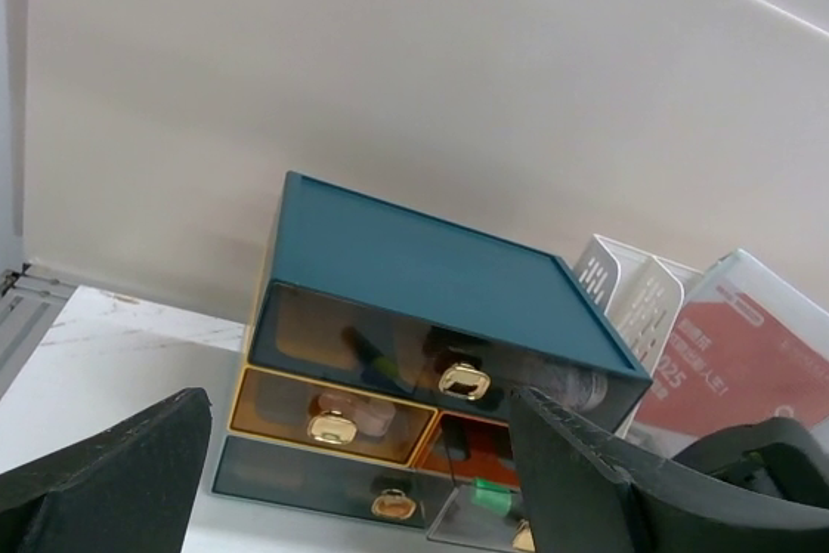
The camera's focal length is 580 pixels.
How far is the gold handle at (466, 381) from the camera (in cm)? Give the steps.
Physical size ≈ 3.9 cm
Endpoints: (442, 374), (486, 388)
Size in the image = √((486 − 442)² + (388 − 374)²) = 46 px
Distance from the camera = focal length × physical size / size in the image = 580 × 3.9 / 46 = 49.2 cm
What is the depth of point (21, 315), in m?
0.644
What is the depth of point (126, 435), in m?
0.108
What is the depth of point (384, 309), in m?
0.427
